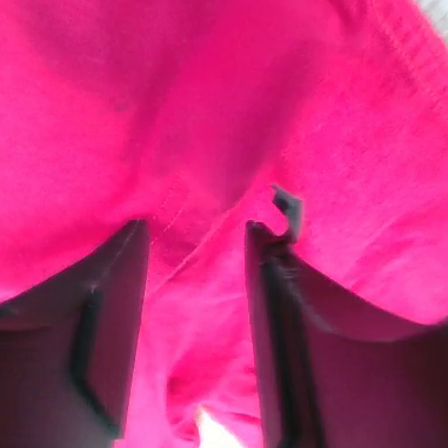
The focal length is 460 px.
With respect to the gripper tips, the lateral displacement of the cloth @ (55, 71) is 4.8cm left.
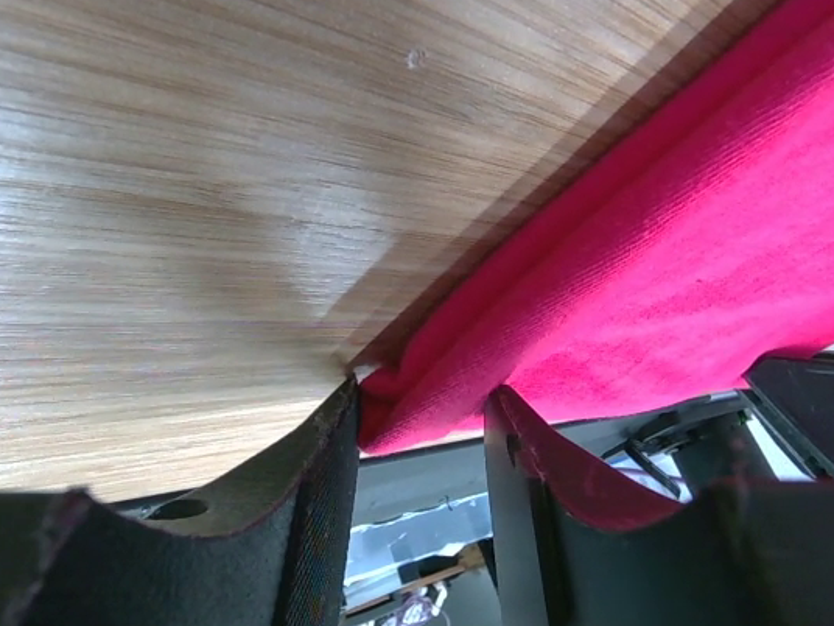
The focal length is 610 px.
With respect to the gripper tips, the lateral displacement of the cloth @ (756, 223) is 7.0cm right.
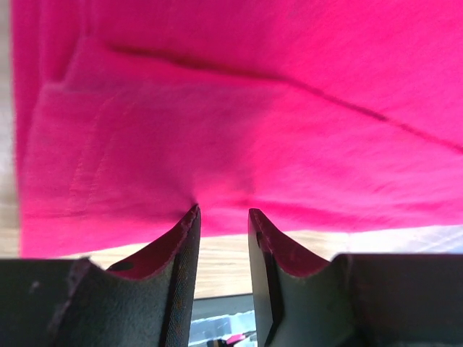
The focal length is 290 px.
With respect to the gripper tips, the lateral displacement of the cloth @ (311, 112) is 3.6cm right.
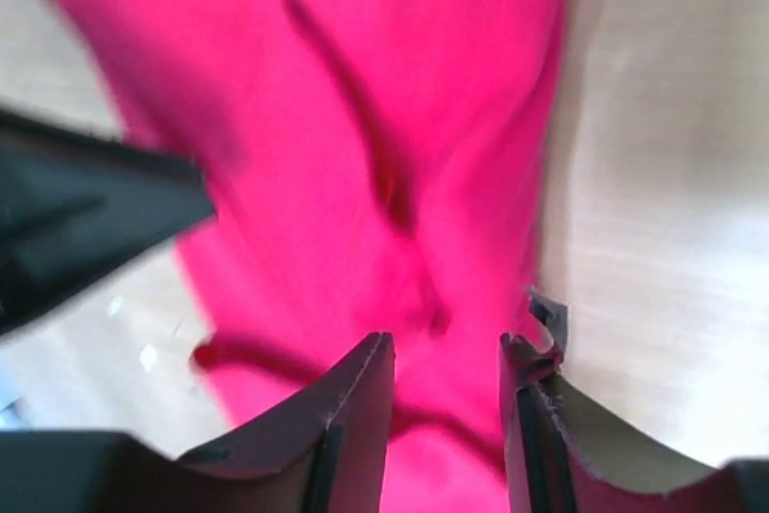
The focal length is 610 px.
With respect to the gripper tips, the lateral displacement of the cloth @ (349, 59) is 2.9cm left.
